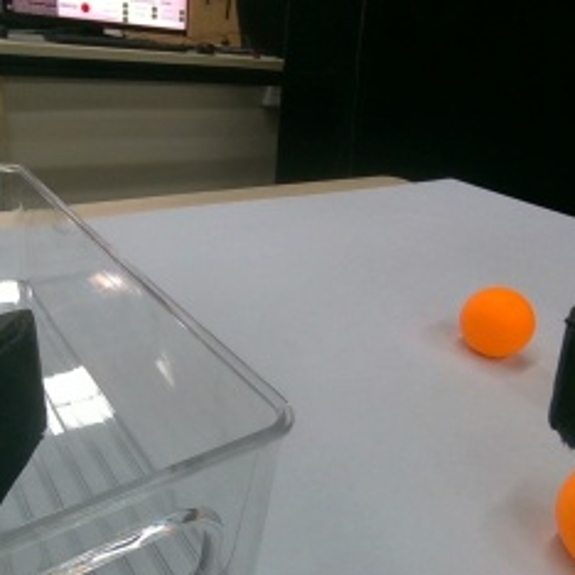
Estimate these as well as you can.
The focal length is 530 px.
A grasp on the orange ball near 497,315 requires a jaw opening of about 0.040 m.
